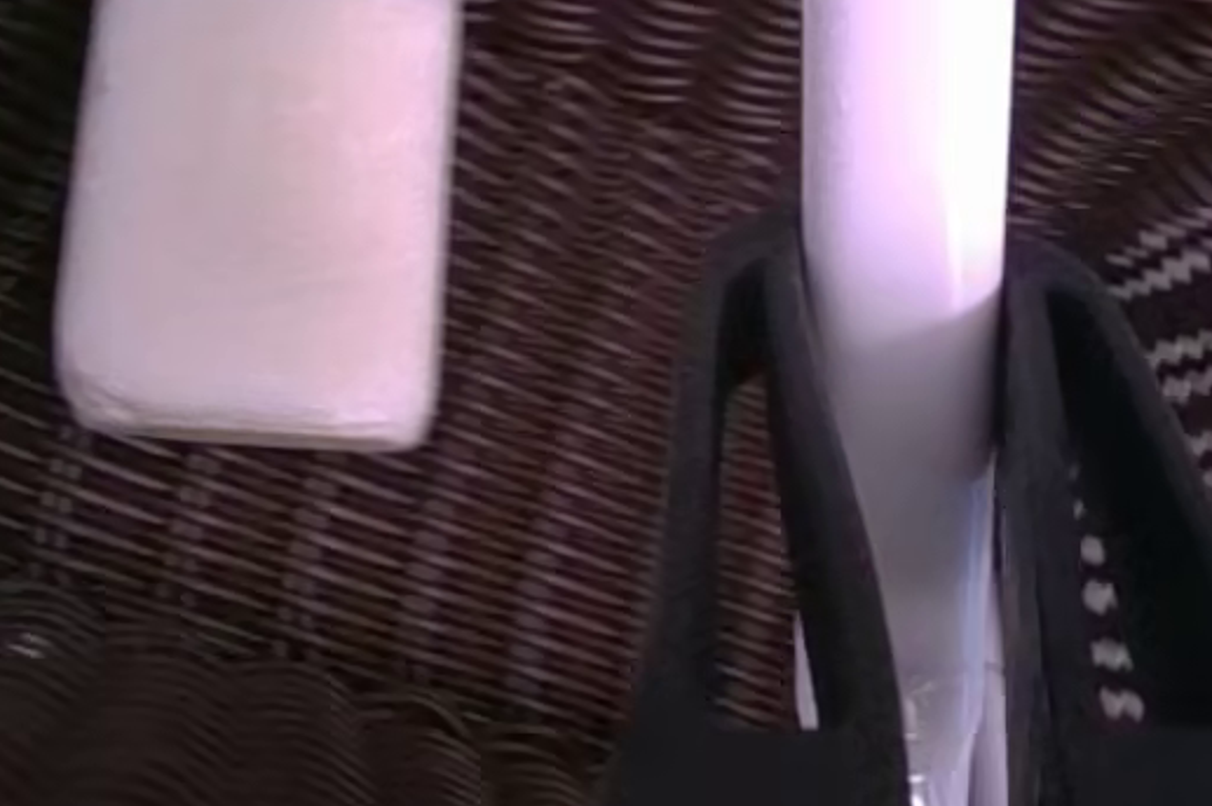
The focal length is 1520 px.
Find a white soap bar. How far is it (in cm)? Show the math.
Location: (254, 240)
Edges: (74, 175), (448, 202)
Apparent size = √((448 − 74)² + (202 − 175)²) = 375 px
Actual size ≈ 6.5 cm
Distance from the camera = focal length × actual size / apparent size = 1520 × 6.5 / 375 = 26.3 cm
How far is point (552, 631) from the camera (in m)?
0.287
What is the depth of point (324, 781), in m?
0.227
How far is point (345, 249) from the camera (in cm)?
27.9
